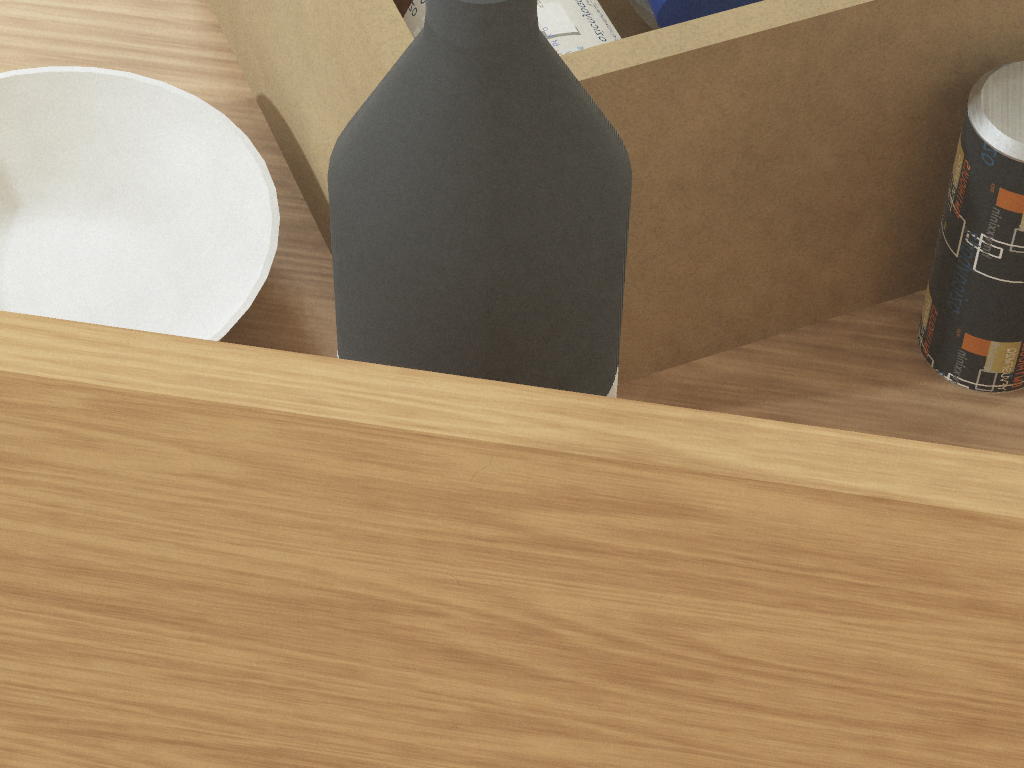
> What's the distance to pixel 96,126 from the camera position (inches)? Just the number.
40.3
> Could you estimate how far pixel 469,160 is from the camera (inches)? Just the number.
26.6
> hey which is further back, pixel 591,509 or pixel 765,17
pixel 765,17
